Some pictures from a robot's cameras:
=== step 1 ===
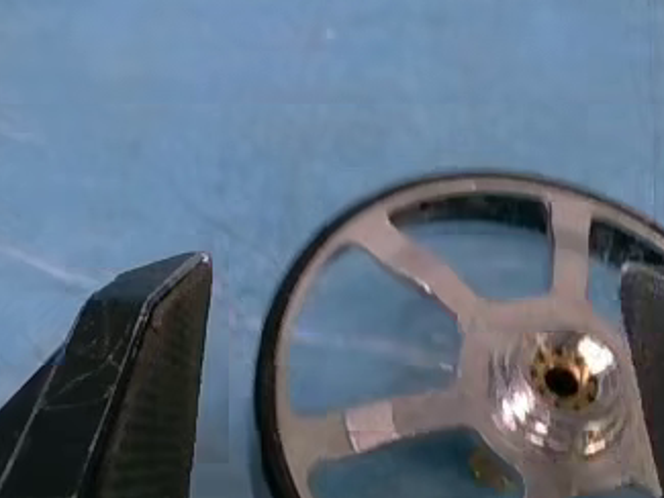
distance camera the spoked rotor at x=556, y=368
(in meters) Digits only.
0.139
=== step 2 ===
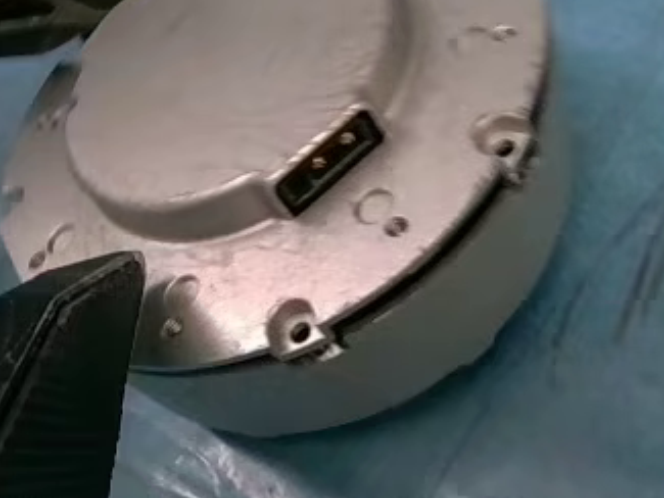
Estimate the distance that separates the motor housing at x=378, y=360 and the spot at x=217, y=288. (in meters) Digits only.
0.023
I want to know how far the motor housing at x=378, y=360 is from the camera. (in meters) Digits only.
0.106
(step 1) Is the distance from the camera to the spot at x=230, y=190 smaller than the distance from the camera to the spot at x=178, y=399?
nope
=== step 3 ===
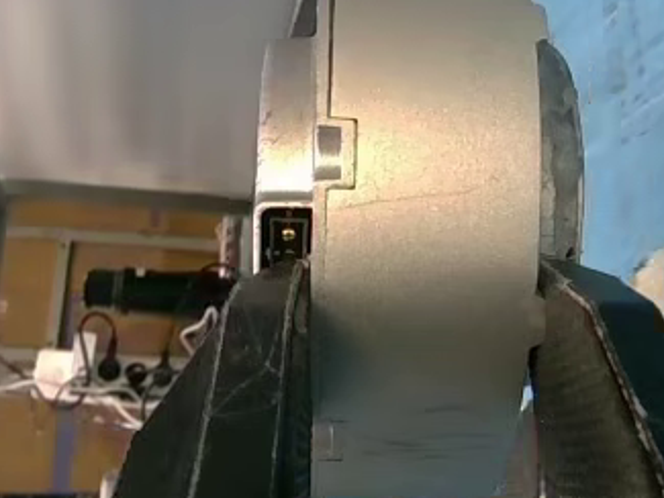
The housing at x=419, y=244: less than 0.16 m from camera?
yep
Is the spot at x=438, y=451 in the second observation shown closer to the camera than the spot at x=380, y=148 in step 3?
nope
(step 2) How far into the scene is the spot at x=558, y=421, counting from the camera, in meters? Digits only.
0.123
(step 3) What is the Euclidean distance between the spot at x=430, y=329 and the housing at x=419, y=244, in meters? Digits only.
0.010
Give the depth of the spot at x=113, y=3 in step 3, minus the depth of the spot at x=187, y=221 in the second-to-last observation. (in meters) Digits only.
0.803
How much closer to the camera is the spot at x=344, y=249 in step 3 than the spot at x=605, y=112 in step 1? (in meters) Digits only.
0.082
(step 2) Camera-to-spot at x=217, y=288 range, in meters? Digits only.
0.103
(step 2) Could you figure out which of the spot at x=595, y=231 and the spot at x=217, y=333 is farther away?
spot at x=595, y=231
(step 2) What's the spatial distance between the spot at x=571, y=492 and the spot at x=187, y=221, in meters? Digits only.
0.066
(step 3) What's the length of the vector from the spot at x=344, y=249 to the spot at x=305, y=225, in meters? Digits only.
0.007
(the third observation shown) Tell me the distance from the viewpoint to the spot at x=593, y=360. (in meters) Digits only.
0.078
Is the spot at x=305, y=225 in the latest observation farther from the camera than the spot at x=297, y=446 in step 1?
nope
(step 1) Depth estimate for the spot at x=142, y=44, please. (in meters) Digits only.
0.197
